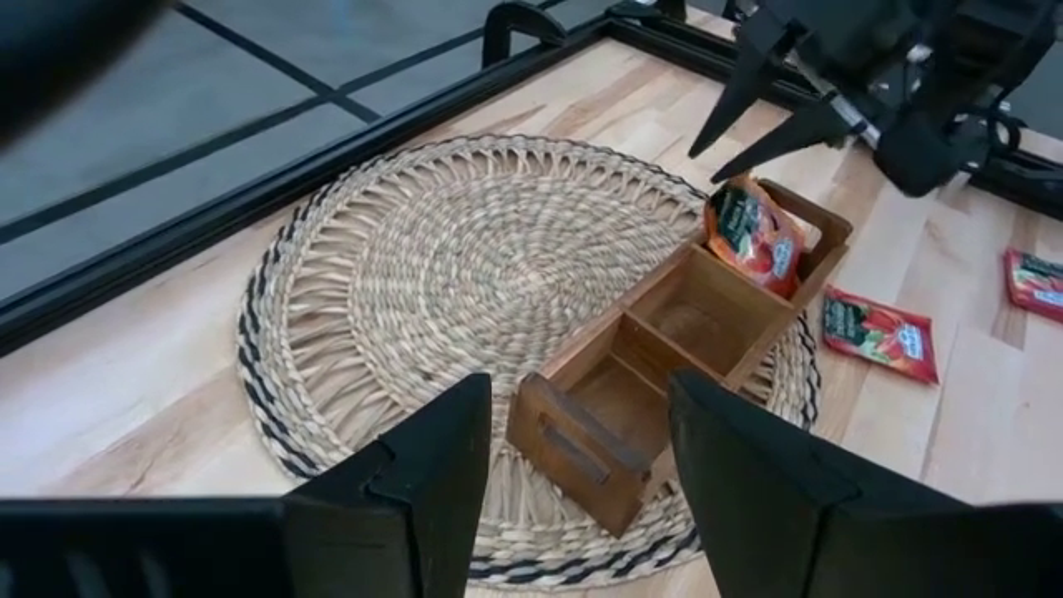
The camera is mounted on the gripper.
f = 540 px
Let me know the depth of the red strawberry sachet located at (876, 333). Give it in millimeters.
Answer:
374 millimeters
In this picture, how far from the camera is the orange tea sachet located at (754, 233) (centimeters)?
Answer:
33.8 centimeters
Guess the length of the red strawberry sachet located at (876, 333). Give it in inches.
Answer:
3.0 inches
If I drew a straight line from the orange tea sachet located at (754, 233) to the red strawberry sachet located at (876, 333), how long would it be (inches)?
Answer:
4.9 inches
